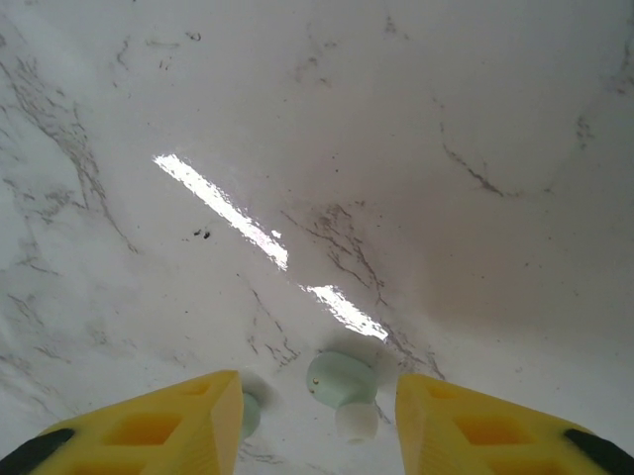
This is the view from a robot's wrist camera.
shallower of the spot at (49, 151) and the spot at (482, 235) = spot at (482, 235)
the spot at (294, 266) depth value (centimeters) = 11.5
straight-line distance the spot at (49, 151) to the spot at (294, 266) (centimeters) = 8.6
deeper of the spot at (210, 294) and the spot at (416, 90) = spot at (210, 294)
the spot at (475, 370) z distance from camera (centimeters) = 11.2
